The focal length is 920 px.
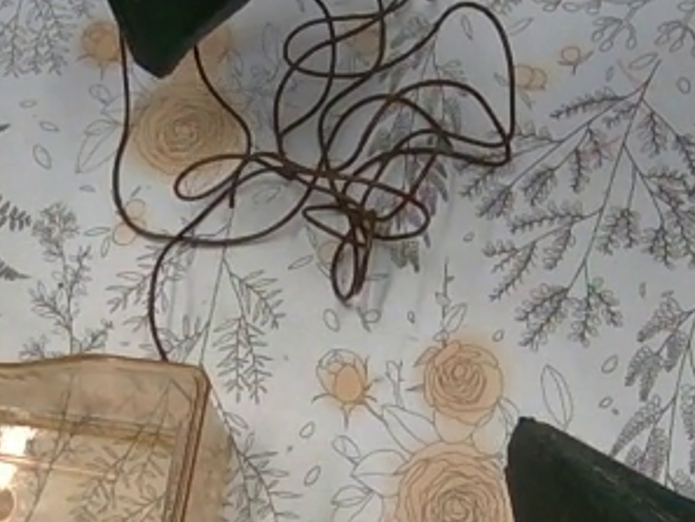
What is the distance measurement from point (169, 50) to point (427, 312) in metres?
0.124

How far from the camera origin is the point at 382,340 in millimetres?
317

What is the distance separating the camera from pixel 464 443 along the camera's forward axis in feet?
0.989

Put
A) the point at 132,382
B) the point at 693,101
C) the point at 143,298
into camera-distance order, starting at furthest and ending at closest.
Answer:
the point at 693,101
the point at 143,298
the point at 132,382

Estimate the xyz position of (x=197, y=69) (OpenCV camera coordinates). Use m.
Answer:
(-0.060, -0.075, 0.364)

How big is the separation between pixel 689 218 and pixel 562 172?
4.5 cm

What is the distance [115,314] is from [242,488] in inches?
3.09

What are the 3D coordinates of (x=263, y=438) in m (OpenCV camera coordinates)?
(-0.028, 0.060, 0.304)

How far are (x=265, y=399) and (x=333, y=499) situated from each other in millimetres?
41

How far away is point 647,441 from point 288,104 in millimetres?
176

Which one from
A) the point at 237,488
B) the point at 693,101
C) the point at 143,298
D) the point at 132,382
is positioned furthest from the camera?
the point at 693,101

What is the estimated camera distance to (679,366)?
0.310m

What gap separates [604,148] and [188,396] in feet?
0.597

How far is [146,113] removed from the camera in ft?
1.171

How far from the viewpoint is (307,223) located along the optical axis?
1.101ft

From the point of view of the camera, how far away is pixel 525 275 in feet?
1.064

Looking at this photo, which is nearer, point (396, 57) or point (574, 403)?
point (574, 403)

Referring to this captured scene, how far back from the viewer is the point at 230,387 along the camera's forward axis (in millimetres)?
312

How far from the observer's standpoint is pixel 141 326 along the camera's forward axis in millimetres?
322

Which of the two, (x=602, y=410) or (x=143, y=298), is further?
(x=143, y=298)

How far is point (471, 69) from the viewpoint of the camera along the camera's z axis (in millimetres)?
358

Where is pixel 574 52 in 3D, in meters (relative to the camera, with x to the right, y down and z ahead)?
(0.084, -0.077, 0.359)

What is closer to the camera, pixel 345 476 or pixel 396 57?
pixel 345 476
